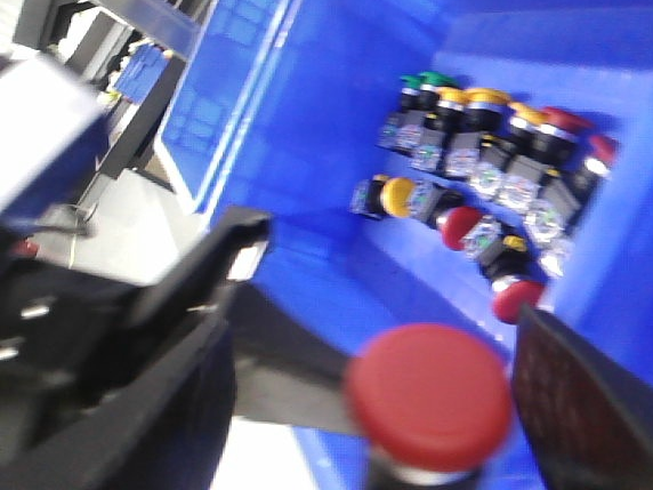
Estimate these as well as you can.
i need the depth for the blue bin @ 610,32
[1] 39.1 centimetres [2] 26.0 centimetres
[1] 39.1 centimetres
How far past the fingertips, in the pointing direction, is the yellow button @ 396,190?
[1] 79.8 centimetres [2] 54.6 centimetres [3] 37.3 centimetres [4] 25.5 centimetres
[3] 37.3 centimetres
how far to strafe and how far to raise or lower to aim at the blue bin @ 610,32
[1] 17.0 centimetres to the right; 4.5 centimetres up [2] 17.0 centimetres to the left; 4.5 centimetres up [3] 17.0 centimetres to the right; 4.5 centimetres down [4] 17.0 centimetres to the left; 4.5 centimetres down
[1] 17.0 centimetres to the right; 4.5 centimetres up
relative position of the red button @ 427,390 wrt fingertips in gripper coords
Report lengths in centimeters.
1.2 centimetres to the right; 0.9 centimetres down; 0.0 centimetres back
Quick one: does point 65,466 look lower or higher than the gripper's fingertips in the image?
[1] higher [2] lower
[2] lower
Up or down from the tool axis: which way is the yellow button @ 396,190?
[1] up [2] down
[2] down
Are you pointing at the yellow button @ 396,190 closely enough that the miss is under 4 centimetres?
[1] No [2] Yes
[1] No
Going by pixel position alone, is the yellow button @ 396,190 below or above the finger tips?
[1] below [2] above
[2] above
